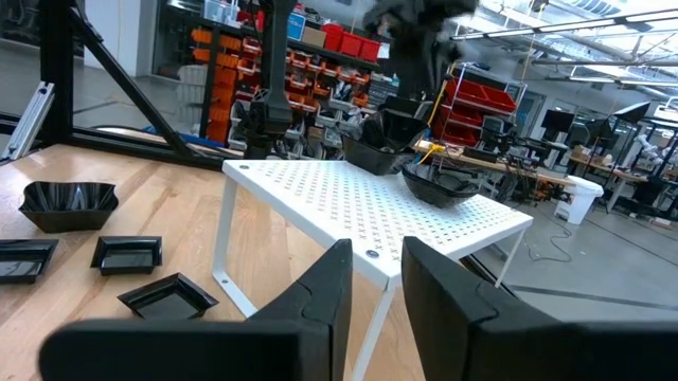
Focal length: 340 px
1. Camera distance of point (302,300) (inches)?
2.6in
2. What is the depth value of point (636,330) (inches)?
1.3in
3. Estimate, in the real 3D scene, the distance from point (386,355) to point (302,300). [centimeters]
31.4cm
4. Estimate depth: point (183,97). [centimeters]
275.0cm
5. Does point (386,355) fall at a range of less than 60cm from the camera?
Yes
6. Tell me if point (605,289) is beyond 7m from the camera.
No
